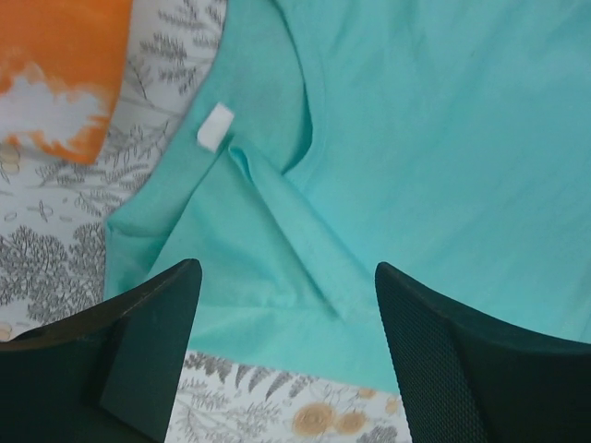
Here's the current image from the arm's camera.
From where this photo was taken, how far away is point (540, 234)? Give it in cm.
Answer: 32.0 centimeters.
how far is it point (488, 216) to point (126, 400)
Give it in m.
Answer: 0.299 meters.
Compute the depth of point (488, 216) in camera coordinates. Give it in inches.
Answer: 11.7 inches.
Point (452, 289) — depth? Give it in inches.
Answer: 12.4 inches.
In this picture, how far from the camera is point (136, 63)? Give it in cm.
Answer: 20.2 centimeters.
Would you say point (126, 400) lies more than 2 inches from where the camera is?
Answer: Yes.
